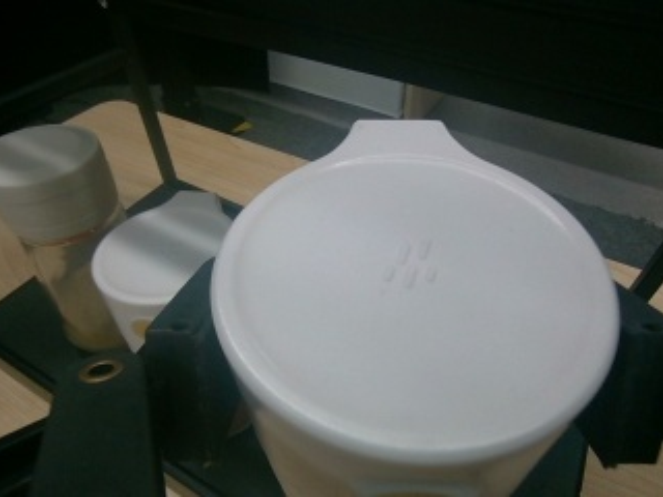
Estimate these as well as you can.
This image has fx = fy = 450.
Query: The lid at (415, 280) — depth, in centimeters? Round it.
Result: Approx. 7 centimeters
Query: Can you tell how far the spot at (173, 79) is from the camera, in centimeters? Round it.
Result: Approx. 162 centimeters
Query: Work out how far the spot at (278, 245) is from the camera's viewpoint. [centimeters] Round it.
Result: Approx. 8 centimeters
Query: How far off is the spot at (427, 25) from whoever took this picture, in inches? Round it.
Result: Approx. 9 inches
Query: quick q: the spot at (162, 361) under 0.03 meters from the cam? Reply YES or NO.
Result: NO
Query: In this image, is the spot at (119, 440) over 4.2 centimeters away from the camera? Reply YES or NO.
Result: YES
